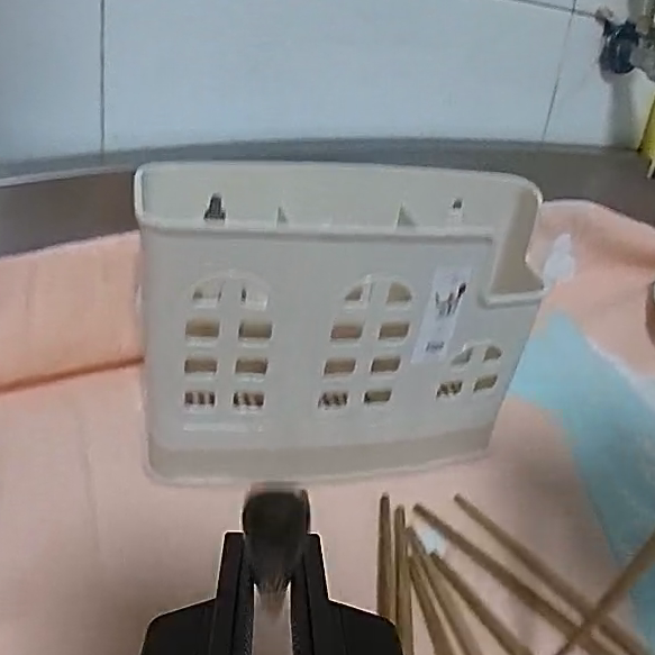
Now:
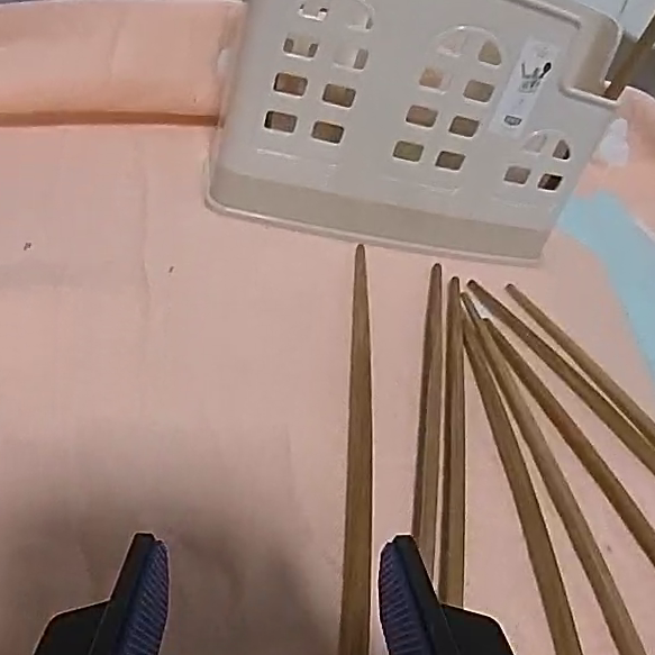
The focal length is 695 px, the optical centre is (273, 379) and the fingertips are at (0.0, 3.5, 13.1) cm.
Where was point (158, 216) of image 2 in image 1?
[106, 501]
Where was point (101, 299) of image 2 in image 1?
[63, 616]
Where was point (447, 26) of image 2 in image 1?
[349, 281]
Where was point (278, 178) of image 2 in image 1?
[210, 446]
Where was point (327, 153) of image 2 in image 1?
[253, 417]
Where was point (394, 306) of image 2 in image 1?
[346, 557]
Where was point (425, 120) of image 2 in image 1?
[344, 369]
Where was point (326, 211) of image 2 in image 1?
[264, 465]
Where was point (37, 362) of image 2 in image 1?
out of view
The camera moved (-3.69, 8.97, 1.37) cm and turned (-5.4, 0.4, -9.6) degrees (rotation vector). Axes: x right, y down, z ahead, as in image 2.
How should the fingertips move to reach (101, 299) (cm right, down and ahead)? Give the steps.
Match in image 1: (63, 616)
Lens distortion: too large to triangulate
Estimated depth ≈ 26.6 cm
Right of the camera ≈ -6.8 cm
Down from the camera ≈ -3.2 cm
Offset = (right, down, depth) - fingertips = (-6.8, -3.2, 26.6) - (0.0, 3.5, 13.1) = (-6.8, -6.7, 13.5) cm
Would closing now pinch that exact spot? no
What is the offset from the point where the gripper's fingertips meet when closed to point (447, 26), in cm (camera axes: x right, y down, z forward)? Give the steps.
Match in image 1: (349, 281)
Lens distortion: too large to triangulate
Estimated depth ≈ 26.2 cm
Right of the camera ≈ 7.4 cm
Down from the camera ≈ -15.1 cm
Offset = (right, down, depth) - fingertips = (7.4, -15.1, 26.2) - (0.0, 3.5, 13.1) = (7.4, -18.6, 13.1) cm
Would closing now pinch that exact spot? no
